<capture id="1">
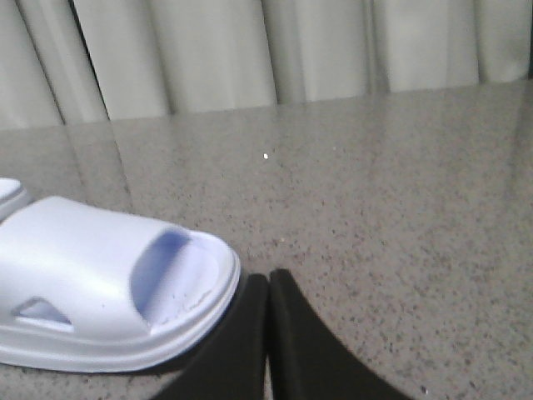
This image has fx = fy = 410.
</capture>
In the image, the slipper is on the left.
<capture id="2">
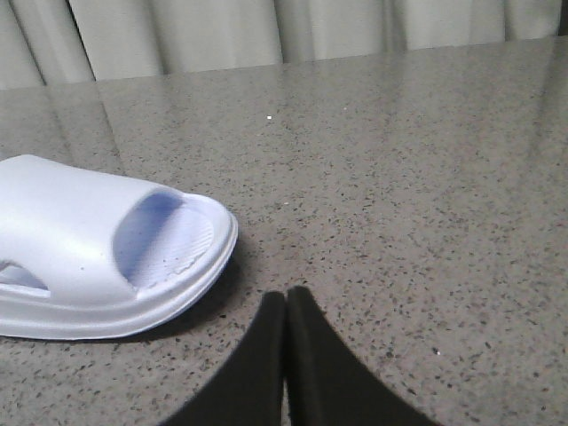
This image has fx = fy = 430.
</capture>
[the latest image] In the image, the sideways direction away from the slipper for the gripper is right.
